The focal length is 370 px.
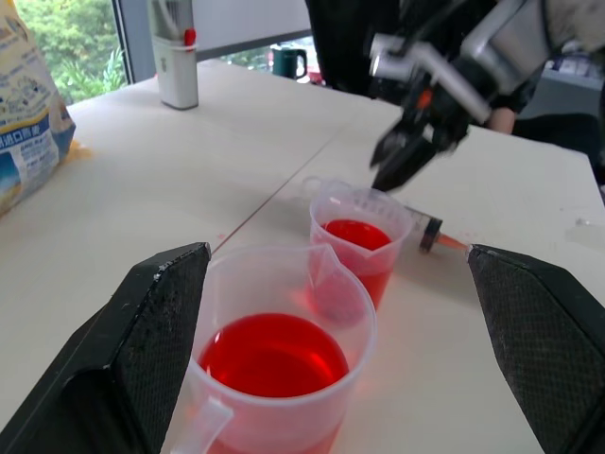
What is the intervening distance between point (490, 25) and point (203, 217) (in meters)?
0.293

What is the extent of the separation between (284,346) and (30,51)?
377mm

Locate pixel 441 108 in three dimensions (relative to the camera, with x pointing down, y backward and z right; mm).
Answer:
(-92, -278, 105)

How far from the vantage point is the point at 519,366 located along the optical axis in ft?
0.251

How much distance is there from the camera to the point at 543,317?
0.070 meters

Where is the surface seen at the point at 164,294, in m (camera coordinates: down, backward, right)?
(0.013, -0.073, -0.027)

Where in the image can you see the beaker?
(275, 351)

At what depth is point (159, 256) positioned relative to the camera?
84mm

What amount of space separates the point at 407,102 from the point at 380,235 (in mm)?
109

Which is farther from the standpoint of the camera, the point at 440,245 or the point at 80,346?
the point at 440,245

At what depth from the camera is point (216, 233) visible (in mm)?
366

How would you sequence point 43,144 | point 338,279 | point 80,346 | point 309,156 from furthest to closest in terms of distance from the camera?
point 309,156
point 43,144
point 338,279
point 80,346

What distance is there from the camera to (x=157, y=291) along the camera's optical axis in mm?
70

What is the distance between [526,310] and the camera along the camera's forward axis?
75 mm

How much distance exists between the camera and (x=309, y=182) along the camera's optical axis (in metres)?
0.454

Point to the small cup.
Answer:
[358,241]

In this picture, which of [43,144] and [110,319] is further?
[43,144]

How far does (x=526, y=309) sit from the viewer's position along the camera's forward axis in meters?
0.075

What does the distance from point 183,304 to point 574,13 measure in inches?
11.97
